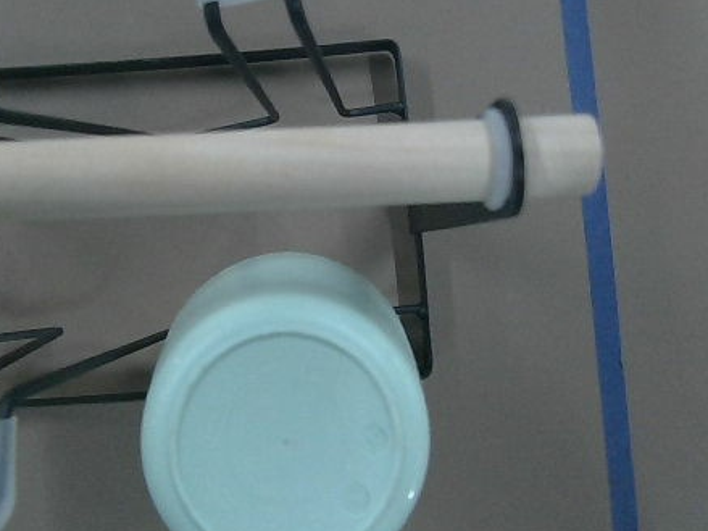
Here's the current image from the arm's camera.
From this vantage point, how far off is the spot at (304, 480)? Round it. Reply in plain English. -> Estimated at 0.15m.
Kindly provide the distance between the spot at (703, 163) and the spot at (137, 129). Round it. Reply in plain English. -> Approximately 0.23m.
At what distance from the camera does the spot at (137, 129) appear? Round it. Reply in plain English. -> About 0.30m from the camera.
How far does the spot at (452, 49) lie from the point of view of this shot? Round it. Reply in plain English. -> The depth is 0.30m.
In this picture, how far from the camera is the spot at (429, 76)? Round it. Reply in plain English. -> Its depth is about 0.30m.
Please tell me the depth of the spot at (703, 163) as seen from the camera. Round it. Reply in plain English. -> It's 0.31m away.
